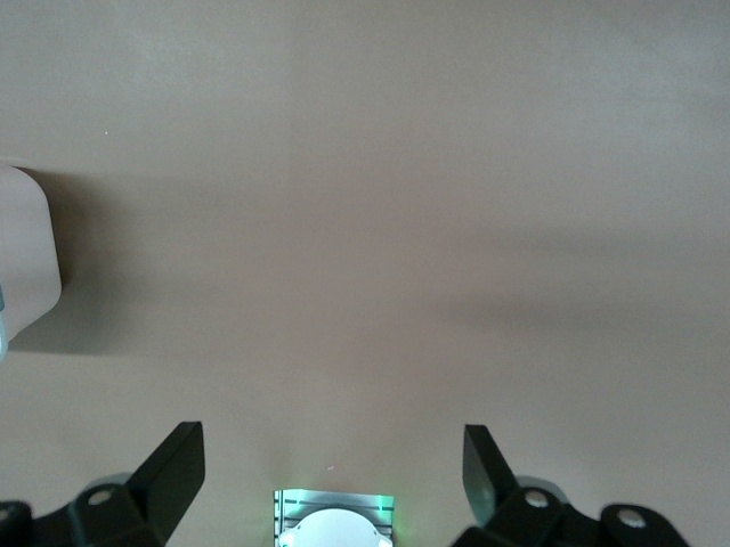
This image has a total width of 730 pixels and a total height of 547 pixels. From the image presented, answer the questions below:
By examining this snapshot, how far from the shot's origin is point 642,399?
2.088 feet

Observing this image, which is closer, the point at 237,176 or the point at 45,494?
the point at 237,176

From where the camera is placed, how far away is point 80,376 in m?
0.634

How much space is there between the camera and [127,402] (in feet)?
2.126

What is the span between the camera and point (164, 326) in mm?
607

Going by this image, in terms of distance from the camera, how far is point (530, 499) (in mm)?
104

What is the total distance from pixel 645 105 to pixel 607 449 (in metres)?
0.491

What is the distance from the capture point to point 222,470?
0.686 m

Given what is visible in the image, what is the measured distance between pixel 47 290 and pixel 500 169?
577mm

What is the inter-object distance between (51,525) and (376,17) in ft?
1.700

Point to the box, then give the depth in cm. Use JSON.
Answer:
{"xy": [25, 263], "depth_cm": 49.2}

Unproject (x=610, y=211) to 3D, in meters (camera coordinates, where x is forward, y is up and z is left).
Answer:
(0.549, 0.080, -0.304)

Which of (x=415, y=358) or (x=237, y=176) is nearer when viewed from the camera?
(x=237, y=176)

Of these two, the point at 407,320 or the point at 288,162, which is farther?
the point at 407,320

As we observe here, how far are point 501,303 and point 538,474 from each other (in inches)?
11.86

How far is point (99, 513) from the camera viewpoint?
10.0 cm

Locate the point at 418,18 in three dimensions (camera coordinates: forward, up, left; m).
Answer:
(0.482, 0.283, -0.055)

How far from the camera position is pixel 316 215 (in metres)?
0.555
